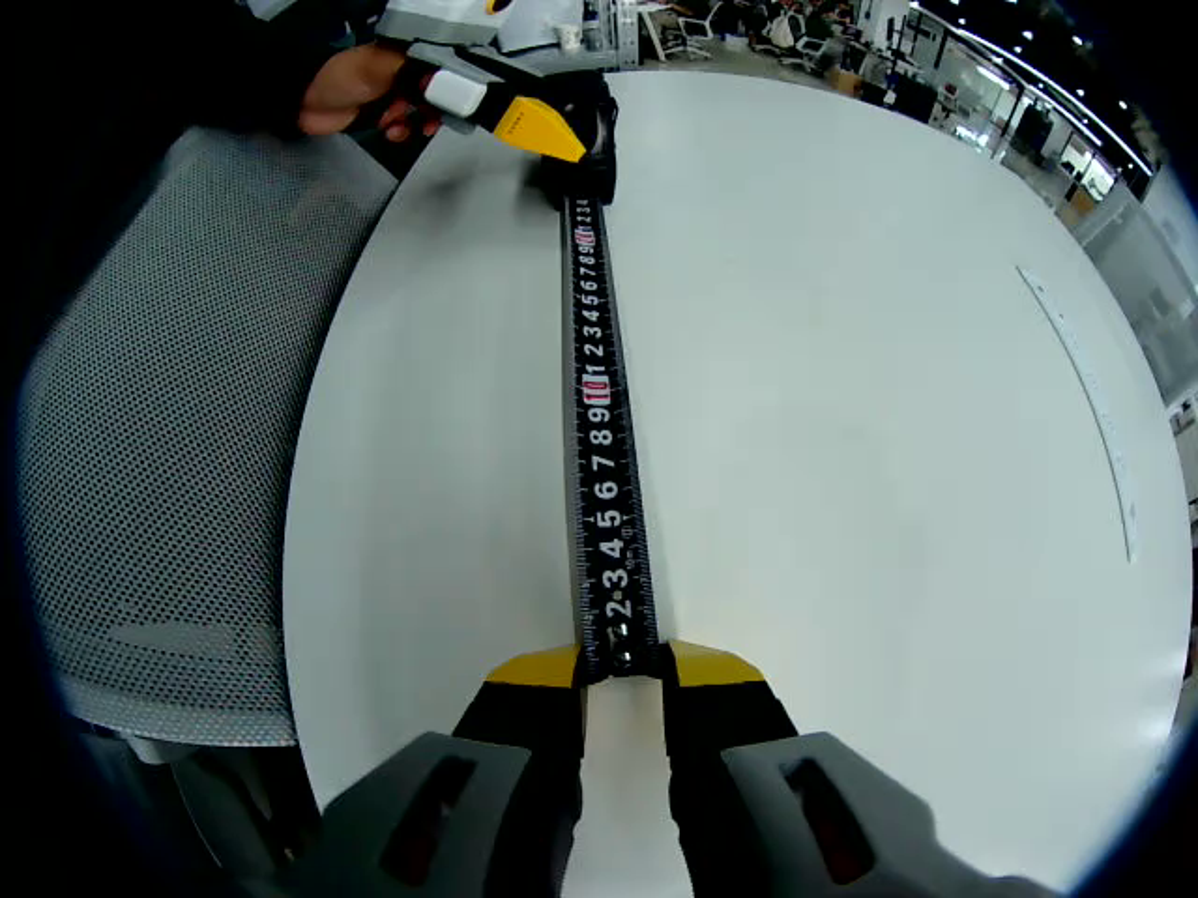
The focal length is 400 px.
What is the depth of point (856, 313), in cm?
17.1
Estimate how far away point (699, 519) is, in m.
0.140
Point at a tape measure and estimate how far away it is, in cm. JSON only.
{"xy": [613, 580], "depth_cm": 11.5}
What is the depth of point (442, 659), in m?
0.126
